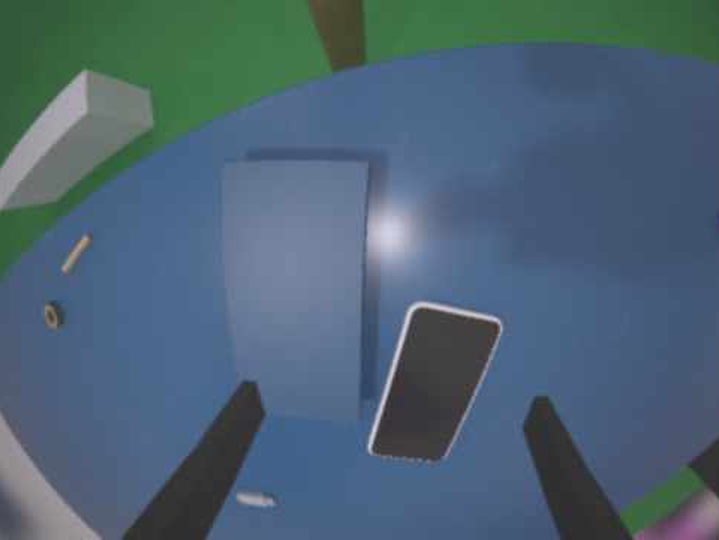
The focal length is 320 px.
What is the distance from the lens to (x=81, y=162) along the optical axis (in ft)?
3.07

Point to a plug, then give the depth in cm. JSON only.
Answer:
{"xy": [255, 498], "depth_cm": 27.7}

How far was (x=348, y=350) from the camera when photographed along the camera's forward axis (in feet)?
0.65

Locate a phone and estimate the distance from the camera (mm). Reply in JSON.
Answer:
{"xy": [432, 380], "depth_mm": 227}

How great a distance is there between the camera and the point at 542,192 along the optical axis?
0.641 feet

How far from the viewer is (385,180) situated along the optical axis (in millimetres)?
200

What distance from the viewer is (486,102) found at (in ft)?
0.60

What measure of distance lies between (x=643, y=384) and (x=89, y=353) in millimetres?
618

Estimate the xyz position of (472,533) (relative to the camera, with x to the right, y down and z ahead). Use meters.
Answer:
(0.136, 0.355, 0.301)

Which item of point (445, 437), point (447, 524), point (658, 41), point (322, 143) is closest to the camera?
point (322, 143)

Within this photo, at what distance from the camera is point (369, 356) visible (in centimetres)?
23.3

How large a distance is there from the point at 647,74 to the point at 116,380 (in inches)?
23.78

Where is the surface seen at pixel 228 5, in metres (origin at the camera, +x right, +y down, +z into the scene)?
(-0.570, -1.036, 0.884)

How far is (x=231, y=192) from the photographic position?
0.582ft

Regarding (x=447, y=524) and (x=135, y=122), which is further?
(x=135, y=122)

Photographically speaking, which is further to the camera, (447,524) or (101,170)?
(101,170)

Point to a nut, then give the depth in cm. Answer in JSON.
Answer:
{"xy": [57, 312], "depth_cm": 23.6}

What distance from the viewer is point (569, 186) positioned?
192 millimetres

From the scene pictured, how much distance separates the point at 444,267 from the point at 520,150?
0.329 feet

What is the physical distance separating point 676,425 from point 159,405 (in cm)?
67.7

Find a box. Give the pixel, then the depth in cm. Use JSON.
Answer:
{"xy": [297, 281], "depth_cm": 18.9}
